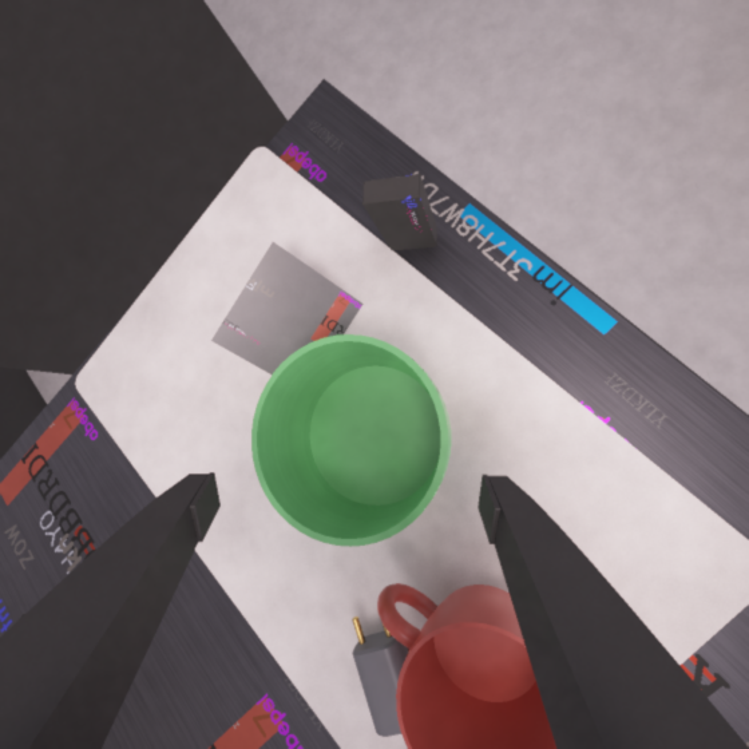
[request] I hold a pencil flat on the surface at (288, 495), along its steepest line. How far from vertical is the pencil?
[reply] 3 degrees.
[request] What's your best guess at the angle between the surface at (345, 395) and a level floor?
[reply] 0 degrees.
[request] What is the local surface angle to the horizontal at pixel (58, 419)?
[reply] 0 degrees.
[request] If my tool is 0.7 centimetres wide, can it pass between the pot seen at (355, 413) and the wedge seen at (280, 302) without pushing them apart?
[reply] Yes.
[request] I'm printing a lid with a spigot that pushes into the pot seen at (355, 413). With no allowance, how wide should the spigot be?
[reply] 10.6 centimetres.
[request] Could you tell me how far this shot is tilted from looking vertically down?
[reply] 18 degrees.
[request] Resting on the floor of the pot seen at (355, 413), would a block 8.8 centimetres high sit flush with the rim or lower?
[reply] No.
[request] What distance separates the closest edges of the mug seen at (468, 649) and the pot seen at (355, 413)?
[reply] 3.1 centimetres.
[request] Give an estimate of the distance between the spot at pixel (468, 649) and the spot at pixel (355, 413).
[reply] 16.0 centimetres.
